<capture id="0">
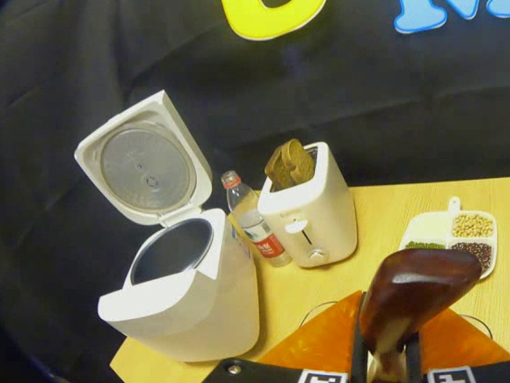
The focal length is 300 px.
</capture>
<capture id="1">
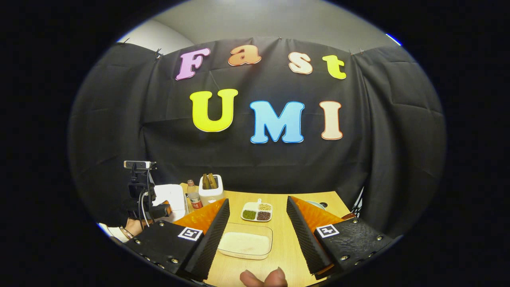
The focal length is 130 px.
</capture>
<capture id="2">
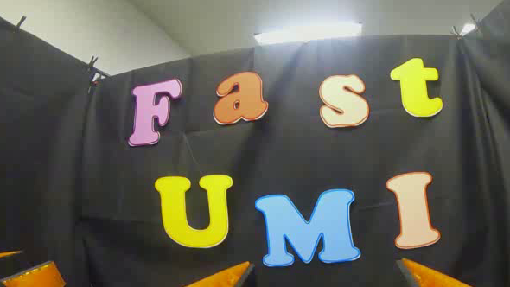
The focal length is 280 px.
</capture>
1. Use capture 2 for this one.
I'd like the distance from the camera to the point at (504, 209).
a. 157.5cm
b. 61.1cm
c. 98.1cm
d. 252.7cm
b
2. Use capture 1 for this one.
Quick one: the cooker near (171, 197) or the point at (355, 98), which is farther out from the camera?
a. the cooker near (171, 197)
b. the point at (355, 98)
b
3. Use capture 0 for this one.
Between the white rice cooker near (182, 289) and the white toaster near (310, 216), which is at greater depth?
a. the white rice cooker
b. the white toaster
b
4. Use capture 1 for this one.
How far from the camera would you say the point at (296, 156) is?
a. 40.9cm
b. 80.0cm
b
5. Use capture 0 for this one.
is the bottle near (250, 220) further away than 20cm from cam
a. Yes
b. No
a
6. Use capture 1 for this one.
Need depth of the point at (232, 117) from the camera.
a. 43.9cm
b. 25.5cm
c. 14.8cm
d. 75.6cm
d
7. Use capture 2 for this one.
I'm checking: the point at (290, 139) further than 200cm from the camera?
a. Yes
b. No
b
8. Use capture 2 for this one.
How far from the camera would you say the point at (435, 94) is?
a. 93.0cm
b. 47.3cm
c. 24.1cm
a
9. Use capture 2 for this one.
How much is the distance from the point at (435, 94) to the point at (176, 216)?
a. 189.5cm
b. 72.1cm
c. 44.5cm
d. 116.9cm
d
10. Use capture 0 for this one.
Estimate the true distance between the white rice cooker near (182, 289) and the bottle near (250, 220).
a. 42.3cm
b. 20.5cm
b
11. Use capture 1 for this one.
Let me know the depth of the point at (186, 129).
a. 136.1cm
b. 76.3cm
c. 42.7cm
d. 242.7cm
b
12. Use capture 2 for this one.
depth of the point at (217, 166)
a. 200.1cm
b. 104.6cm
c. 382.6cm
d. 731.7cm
b
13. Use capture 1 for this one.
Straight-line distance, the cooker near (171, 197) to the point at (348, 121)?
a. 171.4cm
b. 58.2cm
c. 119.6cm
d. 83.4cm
c
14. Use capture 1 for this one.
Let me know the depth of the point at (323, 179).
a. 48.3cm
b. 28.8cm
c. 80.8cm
c
